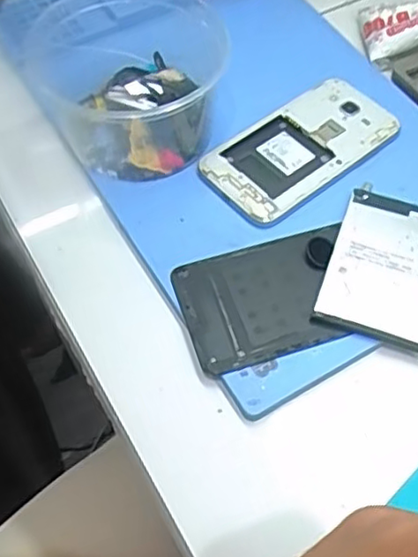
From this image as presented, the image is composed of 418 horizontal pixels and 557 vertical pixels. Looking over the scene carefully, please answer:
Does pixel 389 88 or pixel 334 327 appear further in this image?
pixel 389 88

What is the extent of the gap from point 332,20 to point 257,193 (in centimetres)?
20.8

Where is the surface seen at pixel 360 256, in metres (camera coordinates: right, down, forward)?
(0.086, -0.012, 0.357)

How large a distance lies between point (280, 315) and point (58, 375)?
832mm

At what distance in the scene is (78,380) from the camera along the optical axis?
1.11 meters

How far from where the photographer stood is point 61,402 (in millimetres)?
1117

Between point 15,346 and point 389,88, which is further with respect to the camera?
point 15,346

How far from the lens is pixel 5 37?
453 mm

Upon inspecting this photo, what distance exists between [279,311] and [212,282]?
0.04m

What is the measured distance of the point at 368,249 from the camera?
0.36m

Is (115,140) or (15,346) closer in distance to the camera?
(115,140)

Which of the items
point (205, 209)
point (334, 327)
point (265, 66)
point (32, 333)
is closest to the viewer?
point (334, 327)

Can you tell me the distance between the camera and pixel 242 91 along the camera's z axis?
0.55 metres

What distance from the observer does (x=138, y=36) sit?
486 mm

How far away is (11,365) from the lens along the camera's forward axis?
979mm

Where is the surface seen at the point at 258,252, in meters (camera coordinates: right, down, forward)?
(0.029, -0.015, 0.371)

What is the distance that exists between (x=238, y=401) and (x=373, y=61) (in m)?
0.28

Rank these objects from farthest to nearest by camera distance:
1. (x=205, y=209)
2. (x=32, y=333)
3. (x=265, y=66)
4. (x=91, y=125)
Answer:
1. (x=32, y=333)
2. (x=265, y=66)
3. (x=91, y=125)
4. (x=205, y=209)

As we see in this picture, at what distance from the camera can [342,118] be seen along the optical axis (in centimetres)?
41.7

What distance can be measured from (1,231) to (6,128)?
6.55 inches

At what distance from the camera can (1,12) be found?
43.6 cm

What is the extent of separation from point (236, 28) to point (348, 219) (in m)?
0.23

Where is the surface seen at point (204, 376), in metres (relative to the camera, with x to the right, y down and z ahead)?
(-0.002, 0.052, 0.336)
